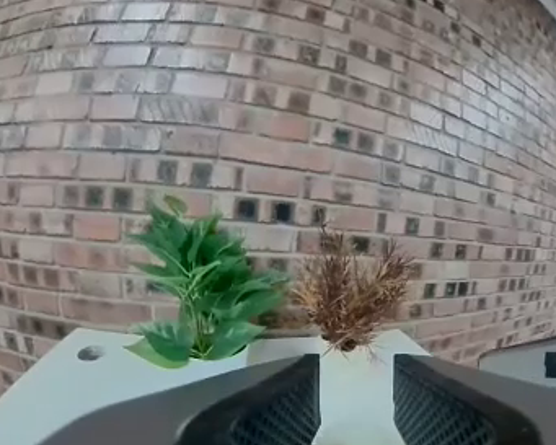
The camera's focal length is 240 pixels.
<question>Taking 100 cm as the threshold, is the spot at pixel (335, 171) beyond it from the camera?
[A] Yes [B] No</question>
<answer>B</answer>
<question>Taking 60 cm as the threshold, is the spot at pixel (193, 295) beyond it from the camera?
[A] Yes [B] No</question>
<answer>B</answer>
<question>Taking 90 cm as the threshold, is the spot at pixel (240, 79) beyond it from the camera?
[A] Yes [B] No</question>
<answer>B</answer>
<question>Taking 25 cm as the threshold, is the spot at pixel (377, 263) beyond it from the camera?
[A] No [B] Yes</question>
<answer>B</answer>
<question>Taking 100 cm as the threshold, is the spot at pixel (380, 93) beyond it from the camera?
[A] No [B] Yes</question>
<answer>A</answer>
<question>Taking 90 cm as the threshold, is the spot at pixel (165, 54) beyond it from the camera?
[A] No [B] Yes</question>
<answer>A</answer>
